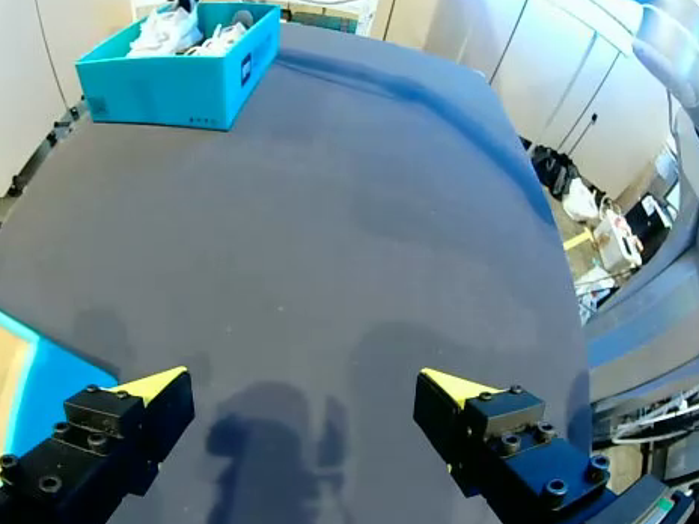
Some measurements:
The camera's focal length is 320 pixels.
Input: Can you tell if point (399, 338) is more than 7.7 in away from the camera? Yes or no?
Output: yes
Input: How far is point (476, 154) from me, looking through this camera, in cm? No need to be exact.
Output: 59 cm
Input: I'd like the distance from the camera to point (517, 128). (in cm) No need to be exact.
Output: 207 cm
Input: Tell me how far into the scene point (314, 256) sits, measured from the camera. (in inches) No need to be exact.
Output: 15 in
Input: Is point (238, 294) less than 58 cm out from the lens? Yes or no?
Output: yes
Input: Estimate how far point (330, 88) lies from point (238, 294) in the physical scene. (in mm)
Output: 494 mm
